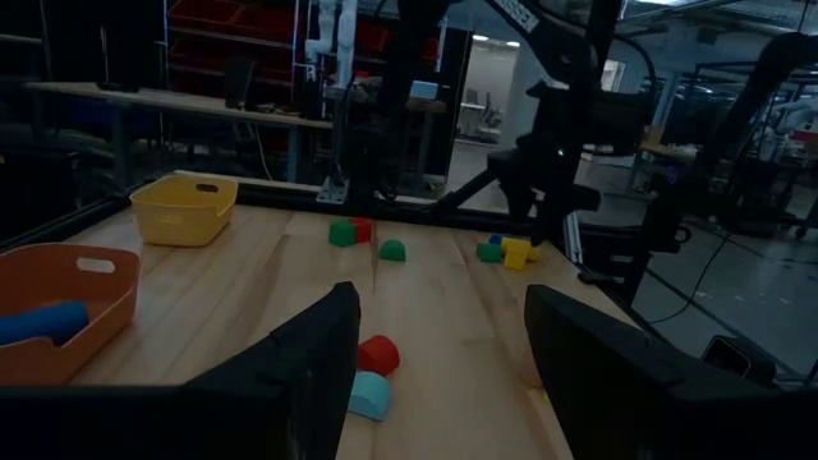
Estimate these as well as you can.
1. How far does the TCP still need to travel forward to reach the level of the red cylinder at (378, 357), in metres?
0.207m.
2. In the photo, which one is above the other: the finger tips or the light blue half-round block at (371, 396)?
In the photo, the finger tips are above the light blue half-round block at (371, 396).
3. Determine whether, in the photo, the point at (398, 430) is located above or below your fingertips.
In the photo, the point at (398, 430) is below the fingertips.
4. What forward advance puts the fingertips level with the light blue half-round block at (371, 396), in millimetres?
Approximately 157mm.
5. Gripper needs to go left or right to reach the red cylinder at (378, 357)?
Easy: left.
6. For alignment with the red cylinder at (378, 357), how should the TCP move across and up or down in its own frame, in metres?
Go 0.040m to the left and 0.169m down.
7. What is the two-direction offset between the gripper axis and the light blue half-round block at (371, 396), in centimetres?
Move 4.2cm to the left and 16.8cm down.
